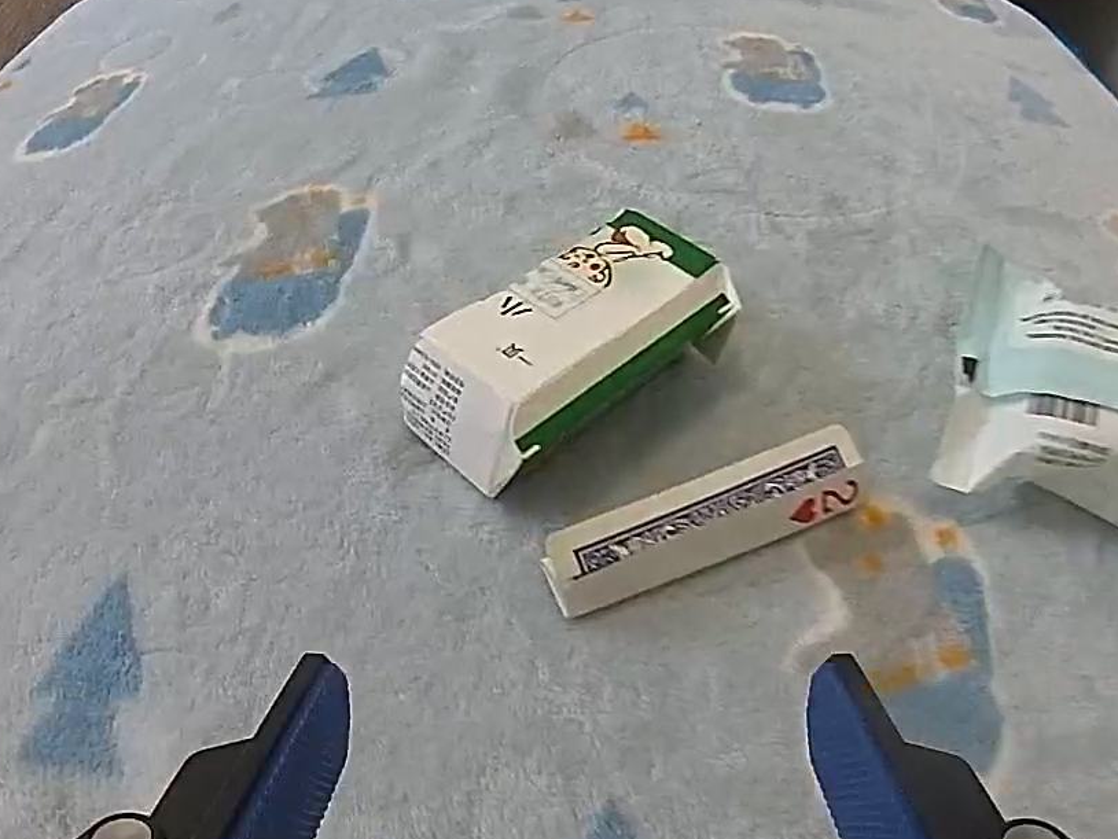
The length of the green-and-white carton is about 9.3 centimetres.
